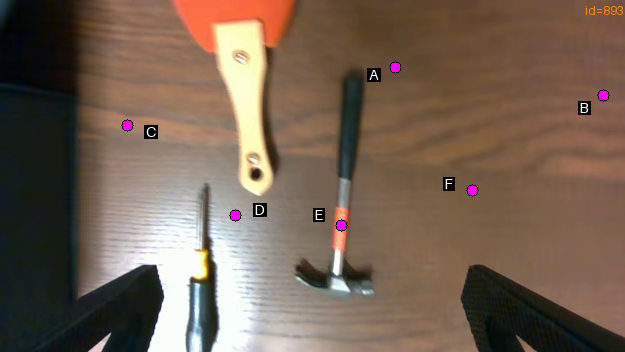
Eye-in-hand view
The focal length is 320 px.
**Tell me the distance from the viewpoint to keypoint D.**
approx. 26.5 cm

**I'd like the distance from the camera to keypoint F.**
approx. 27.0 cm

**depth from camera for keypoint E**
approx. 26.2 cm

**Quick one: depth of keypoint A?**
approx. 25.3 cm

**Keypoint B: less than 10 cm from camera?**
no

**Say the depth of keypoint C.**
approx. 25.2 cm

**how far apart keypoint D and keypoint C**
approx. 11.2 cm

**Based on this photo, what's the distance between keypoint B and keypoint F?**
approx. 13.4 cm

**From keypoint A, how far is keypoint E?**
approx. 13.4 cm

